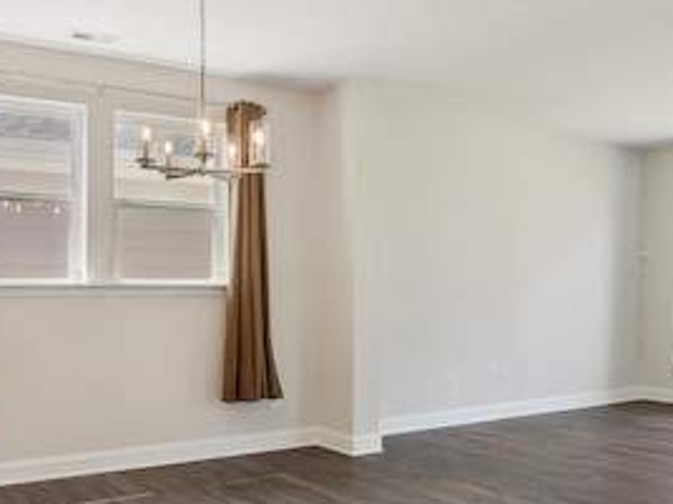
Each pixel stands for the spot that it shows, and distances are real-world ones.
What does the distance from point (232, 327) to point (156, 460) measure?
1.11 m

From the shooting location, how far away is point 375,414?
567 cm

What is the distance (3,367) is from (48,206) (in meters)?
1.13

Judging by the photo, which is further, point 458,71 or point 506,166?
point 506,166

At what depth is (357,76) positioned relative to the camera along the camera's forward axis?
5619 millimetres

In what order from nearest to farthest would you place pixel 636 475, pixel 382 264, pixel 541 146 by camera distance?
pixel 636 475 < pixel 382 264 < pixel 541 146

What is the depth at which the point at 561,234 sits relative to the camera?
7843 mm

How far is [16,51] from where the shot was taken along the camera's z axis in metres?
4.70

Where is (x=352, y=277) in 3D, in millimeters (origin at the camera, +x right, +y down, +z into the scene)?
(108, 205, 5559)

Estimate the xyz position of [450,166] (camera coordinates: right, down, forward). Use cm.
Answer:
(105, -79, 694)

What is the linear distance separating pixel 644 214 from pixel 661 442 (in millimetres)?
3425

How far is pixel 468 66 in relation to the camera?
17.9 ft

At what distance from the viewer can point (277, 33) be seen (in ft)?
15.2

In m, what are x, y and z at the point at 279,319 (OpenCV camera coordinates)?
(-0.47, 0.56, 5.76)

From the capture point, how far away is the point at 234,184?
552 cm

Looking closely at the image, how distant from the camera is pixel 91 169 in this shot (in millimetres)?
4933

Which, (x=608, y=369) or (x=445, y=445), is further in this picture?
(x=608, y=369)

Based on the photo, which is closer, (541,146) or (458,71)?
(458,71)

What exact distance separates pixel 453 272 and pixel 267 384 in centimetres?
234

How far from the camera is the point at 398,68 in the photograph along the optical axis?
18.0ft

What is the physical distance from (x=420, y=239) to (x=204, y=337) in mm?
2334

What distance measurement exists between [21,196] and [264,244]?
1781 mm

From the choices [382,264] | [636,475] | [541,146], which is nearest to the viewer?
[636,475]
